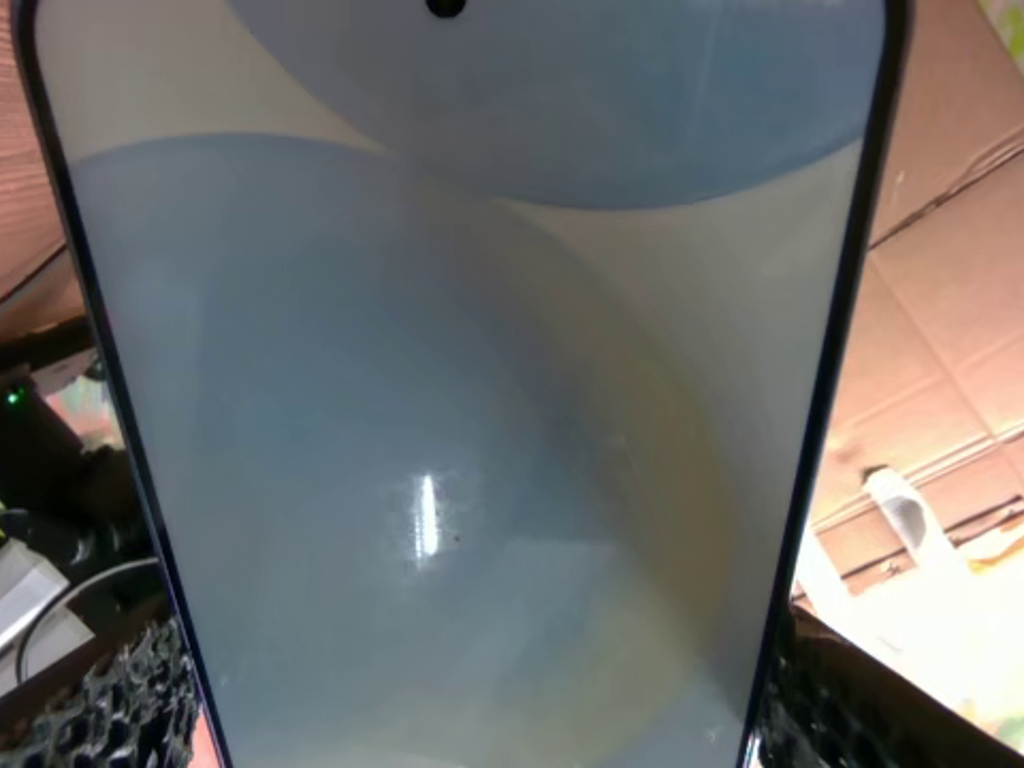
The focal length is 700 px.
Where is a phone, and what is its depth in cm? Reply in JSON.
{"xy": [468, 225], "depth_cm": 6.7}
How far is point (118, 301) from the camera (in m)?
0.072
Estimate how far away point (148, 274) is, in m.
0.070
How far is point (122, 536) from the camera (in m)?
0.444
